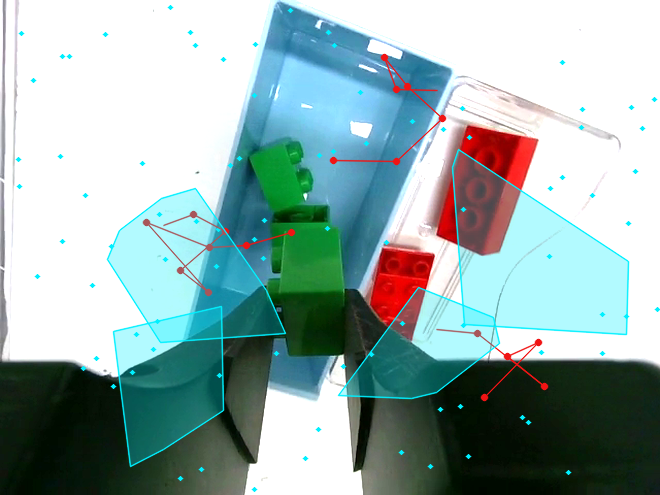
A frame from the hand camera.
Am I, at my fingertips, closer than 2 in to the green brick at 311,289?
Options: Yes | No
Yes
